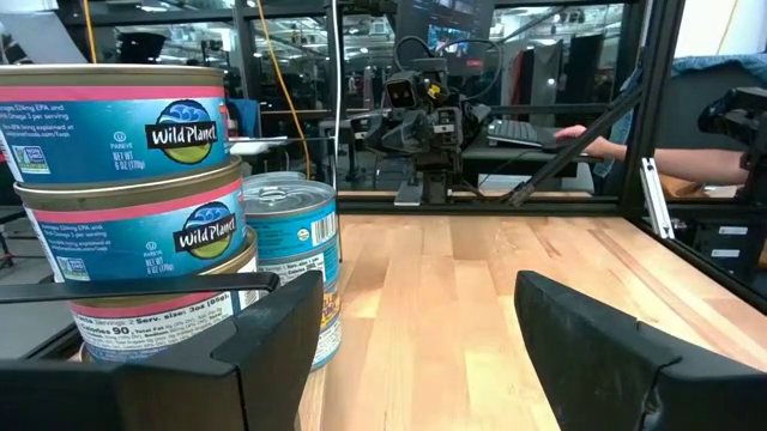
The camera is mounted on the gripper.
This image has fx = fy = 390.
1. How far must the jaws travel forward to reach the level of the blue-labelled can near [108, 123] in cm?
Around 4.0 centimeters.
2. Lining up with the blue-labelled can near [108, 123] — what's the left/right and up/down move for the gripper in cm?
10.7 centimeters to the left, then 4.1 centimeters up.
